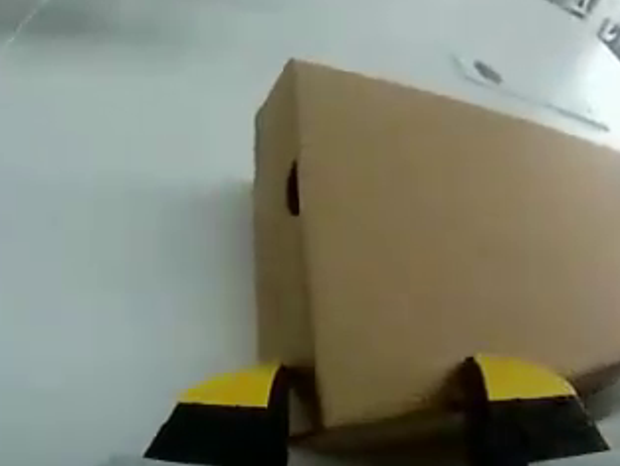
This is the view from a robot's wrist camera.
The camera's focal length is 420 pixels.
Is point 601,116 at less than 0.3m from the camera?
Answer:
No
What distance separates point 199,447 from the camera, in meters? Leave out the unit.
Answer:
0.079
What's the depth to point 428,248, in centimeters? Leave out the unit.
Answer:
13.9
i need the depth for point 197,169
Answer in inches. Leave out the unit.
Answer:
9.7
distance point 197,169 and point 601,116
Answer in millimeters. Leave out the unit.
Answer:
606
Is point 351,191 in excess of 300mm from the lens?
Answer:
No
